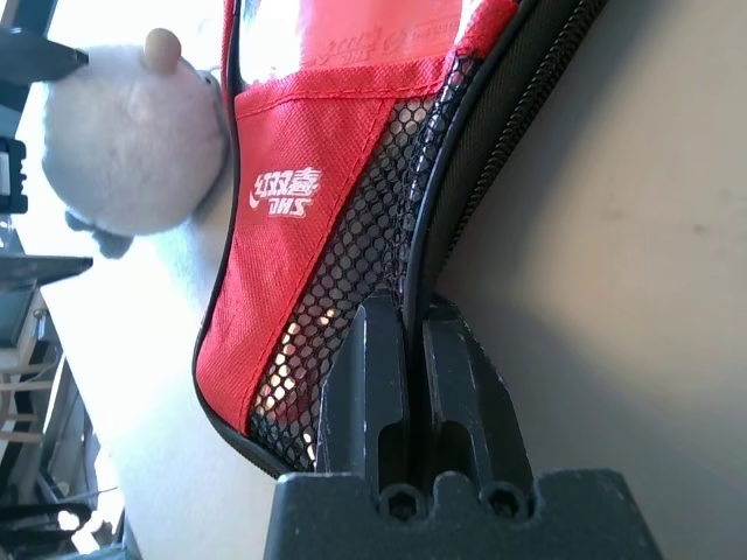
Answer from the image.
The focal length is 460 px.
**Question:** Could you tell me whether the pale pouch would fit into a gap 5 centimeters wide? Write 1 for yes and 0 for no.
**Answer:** 0

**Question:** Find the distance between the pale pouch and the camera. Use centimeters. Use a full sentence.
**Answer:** The distance from the camera to the pale pouch is 19.3 centimeters.

